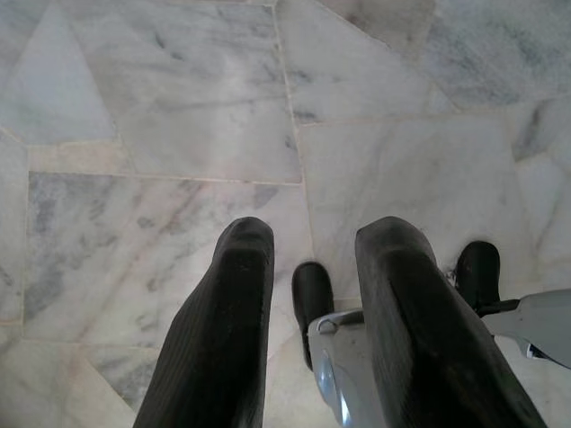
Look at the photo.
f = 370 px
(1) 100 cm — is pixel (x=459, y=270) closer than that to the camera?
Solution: Yes.
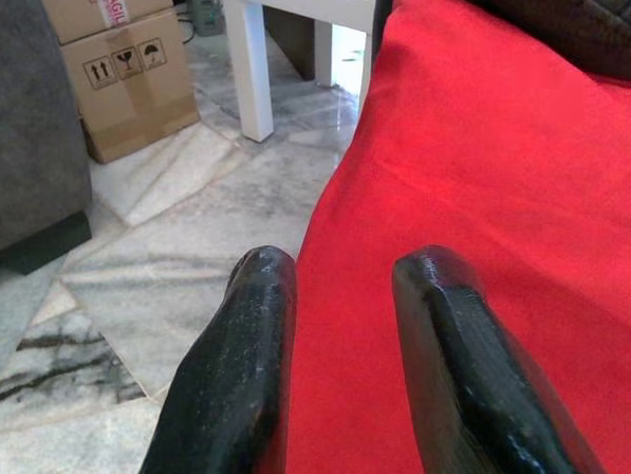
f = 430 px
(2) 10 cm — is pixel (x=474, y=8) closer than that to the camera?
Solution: No.
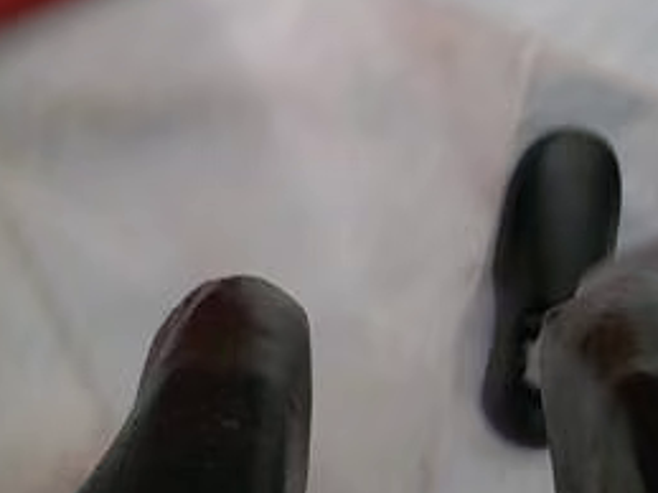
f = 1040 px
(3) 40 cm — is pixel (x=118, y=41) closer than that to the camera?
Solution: No.
